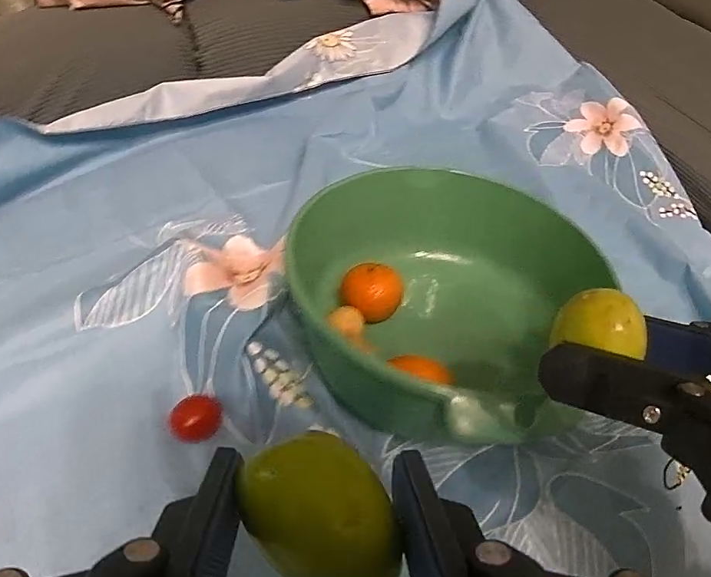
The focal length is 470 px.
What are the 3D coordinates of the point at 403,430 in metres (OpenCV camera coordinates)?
(0.025, 0.073, 0.234)

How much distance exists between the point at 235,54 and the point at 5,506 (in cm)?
56.1

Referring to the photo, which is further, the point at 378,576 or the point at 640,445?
the point at 640,445

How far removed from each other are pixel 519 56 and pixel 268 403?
66.7cm

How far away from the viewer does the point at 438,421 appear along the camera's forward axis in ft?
0.686

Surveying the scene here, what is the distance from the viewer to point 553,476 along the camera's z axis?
24.3cm

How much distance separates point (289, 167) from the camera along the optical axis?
1.530ft

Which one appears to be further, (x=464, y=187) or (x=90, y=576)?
(x=464, y=187)

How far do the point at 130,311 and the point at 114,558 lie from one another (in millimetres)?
254

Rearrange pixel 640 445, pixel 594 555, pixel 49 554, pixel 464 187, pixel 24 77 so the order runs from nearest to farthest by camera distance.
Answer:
pixel 49 554
pixel 594 555
pixel 640 445
pixel 464 187
pixel 24 77

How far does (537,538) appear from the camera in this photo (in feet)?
0.698

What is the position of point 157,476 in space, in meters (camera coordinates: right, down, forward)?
(-0.108, 0.100, 0.225)

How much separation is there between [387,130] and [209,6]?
0.960 ft

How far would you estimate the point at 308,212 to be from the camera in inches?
11.32

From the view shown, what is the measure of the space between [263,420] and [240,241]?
0.165m

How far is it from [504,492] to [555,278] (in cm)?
16.0

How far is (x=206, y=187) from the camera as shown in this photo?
1.386 feet

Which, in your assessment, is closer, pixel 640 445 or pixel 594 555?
pixel 594 555

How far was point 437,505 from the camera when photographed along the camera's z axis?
89 millimetres

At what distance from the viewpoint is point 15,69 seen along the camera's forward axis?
393mm

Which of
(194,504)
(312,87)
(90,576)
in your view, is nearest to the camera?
(90,576)

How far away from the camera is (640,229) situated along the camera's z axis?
47.2 cm

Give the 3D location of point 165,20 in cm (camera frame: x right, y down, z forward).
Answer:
(-23.3, -35.2, 49.9)
